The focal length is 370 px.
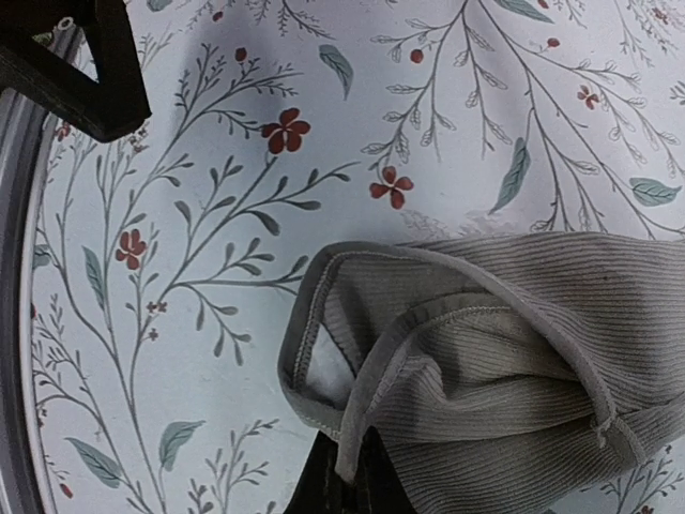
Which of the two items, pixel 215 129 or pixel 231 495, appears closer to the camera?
pixel 231 495

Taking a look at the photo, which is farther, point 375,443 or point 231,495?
point 231,495

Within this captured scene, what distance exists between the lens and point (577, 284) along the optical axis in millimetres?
106

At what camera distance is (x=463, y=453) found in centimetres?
9.8

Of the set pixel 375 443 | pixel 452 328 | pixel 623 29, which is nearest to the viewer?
pixel 375 443

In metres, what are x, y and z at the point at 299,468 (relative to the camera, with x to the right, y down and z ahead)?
(-0.015, 0.072, 0.108)

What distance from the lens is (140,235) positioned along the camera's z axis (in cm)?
12.9

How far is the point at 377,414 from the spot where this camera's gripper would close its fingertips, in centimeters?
1.1

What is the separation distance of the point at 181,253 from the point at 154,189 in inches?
1.24

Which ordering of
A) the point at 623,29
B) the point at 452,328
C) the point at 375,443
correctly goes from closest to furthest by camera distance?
the point at 375,443 → the point at 452,328 → the point at 623,29

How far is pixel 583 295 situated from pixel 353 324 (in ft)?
0.261

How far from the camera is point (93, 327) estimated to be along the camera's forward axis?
124mm

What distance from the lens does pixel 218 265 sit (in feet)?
0.408

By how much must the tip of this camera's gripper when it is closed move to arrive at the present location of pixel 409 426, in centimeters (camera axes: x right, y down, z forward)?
(1.8, -0.1, 0.6)

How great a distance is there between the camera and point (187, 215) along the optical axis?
0.424ft

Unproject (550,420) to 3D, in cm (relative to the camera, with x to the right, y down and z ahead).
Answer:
(6.6, 5.3, 9.5)

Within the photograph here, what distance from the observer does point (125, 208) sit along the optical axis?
13.3 centimetres

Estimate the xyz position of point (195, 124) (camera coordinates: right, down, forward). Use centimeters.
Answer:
(-6.2, -5.4, 13.7)

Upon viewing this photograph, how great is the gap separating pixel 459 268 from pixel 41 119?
225mm

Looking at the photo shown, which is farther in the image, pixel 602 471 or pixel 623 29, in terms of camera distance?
pixel 623 29

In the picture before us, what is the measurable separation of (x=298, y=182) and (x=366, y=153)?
2.7 centimetres

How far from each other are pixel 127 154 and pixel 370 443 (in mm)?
148

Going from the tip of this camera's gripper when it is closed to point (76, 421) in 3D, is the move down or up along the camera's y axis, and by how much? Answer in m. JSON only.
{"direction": "down", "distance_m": 0.020}

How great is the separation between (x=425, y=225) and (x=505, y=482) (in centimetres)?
9.1

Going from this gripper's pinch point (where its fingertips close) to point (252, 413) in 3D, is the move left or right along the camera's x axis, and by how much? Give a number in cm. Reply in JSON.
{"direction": "left", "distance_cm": 3.3}

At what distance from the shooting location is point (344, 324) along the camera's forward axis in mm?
113

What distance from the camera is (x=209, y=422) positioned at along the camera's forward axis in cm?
11.3
